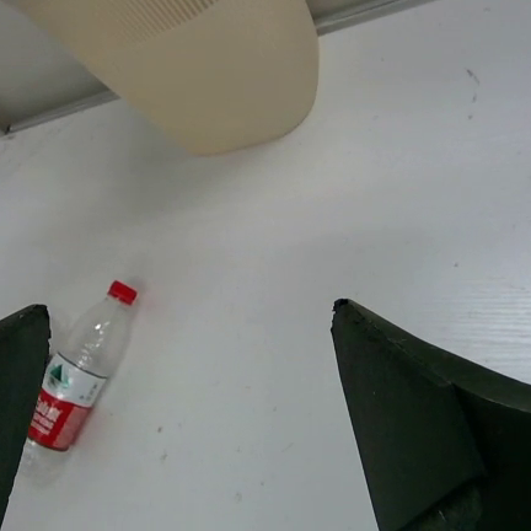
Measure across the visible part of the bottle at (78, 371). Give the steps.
Actual size ≈ 25.5 cm
Edges: (23, 471), (127, 285)
Size in the image = √((127 − 23)² + (471 − 285)²) = 213 px
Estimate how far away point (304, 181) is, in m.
0.531
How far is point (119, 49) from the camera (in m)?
0.454
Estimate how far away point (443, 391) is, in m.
0.079
